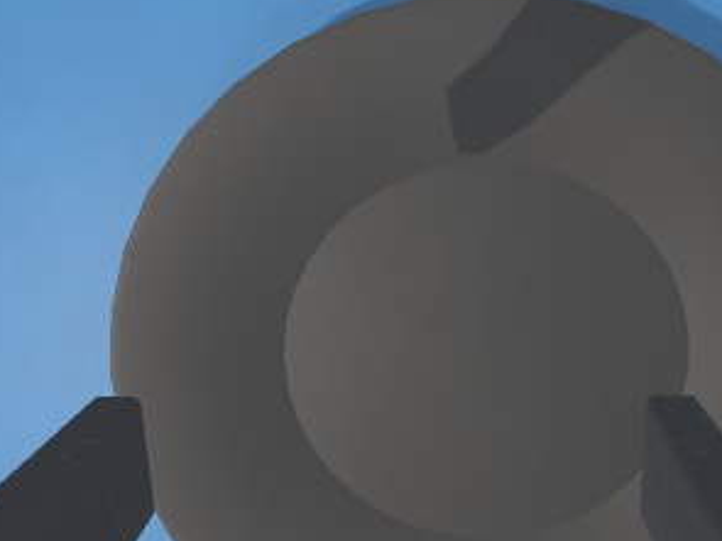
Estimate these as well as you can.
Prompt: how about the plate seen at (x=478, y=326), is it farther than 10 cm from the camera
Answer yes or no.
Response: yes

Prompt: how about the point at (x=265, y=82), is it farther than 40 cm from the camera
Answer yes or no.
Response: no

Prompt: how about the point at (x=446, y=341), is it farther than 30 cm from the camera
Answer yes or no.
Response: no

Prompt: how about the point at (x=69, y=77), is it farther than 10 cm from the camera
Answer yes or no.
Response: yes

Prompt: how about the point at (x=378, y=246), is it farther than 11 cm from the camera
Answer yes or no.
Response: yes

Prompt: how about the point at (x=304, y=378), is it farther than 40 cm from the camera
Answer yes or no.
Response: no

